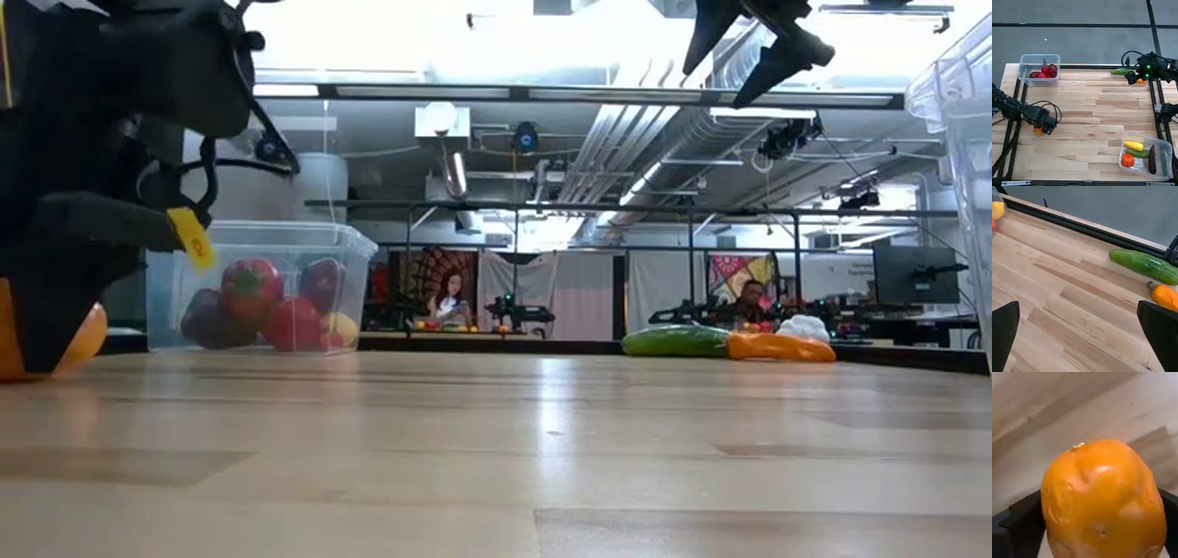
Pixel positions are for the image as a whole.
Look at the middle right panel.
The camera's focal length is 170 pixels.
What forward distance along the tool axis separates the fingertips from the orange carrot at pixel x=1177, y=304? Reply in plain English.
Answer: The fingertips would draw level with the orange carrot at pixel x=1177, y=304 after a forward move of 0.195 m.
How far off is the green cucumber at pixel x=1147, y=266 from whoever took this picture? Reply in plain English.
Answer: Along the camera's viewing axis, the green cucumber at pixel x=1147, y=266 is 0.363 m out.
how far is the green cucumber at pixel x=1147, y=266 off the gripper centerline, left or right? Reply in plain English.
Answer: The lateral offset of the green cucumber at pixel x=1147, y=266 from the gripper fingertips is 0.165 m to the right.
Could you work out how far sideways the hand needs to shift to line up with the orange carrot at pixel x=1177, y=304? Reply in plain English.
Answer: In the left-right direction, the orange carrot at pixel x=1177, y=304 is displaced from the claw by 0.209 m to the right.
